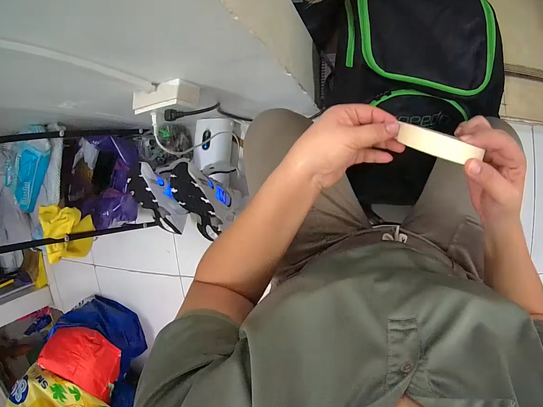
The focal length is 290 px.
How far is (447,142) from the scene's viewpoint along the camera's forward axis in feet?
0.661

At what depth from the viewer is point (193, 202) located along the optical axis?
0.669m

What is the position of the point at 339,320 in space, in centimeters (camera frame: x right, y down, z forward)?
(5.1, 9.2, 20.9)

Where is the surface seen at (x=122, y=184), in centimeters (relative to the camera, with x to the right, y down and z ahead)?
(-46.6, -6.1, 80.8)

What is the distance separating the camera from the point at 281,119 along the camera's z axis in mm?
461

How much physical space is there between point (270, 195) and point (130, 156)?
71.5 cm

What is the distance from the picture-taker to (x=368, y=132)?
0.849ft

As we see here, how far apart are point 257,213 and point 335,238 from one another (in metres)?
0.193

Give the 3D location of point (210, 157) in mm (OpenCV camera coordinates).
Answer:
(-178, -131, 814)

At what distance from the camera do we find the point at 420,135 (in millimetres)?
216

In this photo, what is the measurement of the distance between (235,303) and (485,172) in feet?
0.943

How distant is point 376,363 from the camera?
7.11 inches

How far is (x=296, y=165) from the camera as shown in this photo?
0.272 metres

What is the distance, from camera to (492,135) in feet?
0.614

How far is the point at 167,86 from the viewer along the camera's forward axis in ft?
1.574
